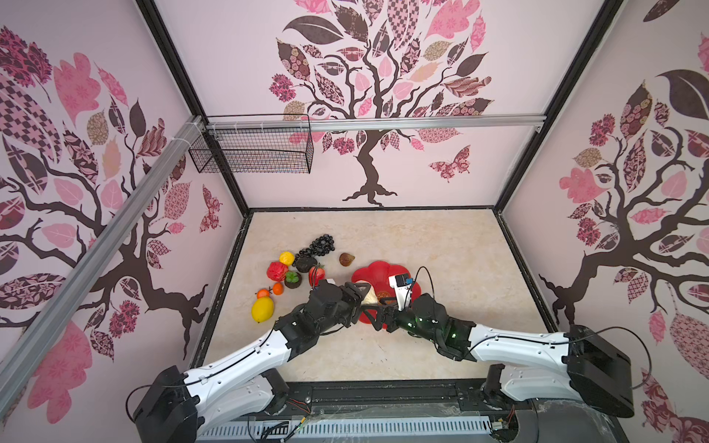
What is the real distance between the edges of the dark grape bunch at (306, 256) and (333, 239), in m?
0.128
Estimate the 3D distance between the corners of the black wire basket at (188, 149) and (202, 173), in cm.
7.9
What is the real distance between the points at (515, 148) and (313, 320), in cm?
102.6
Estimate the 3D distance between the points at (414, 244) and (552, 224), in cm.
47.2
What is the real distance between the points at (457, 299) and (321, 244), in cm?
54.4
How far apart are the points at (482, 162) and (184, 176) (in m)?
1.117
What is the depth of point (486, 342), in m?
0.552
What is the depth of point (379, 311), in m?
0.671
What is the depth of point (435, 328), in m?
0.608
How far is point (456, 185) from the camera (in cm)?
119.5
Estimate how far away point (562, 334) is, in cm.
47.7
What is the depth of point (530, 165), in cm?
106.4
